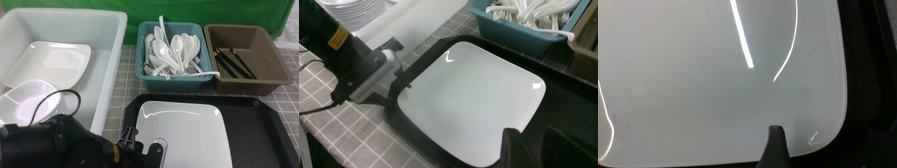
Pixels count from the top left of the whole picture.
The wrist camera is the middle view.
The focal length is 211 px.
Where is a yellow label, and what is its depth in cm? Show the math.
Pixel: (337, 37)
Endpoints: (332, 48), (344, 28)
Span in pixels = sqrt((344 - 332)^2 + (48 - 28)^2) = 23 px
Real span: about 3.2 cm
Distance from the camera = focal length * real span / span in pixels = 211 * 3.2 / 23 = 29.4 cm
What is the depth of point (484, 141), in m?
0.388
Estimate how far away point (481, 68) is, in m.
0.490
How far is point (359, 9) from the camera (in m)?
0.474
